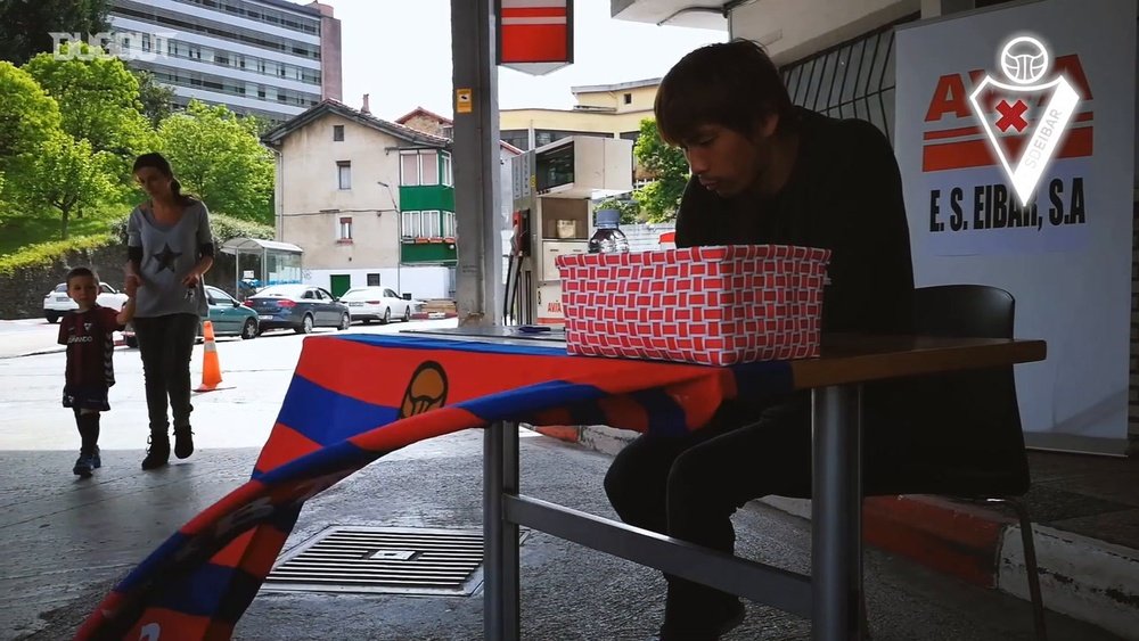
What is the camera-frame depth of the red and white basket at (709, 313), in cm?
115.4
